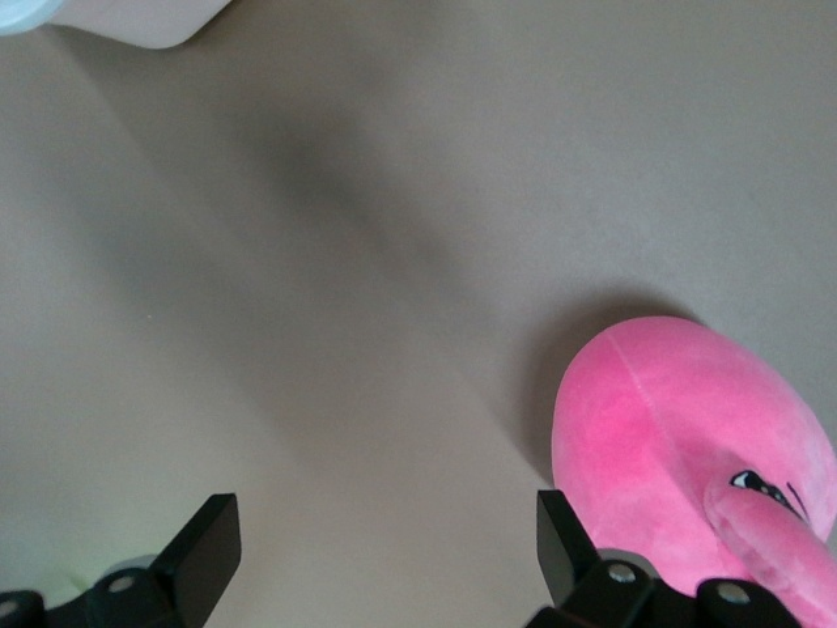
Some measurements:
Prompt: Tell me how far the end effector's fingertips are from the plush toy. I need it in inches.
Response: 6.4 inches.

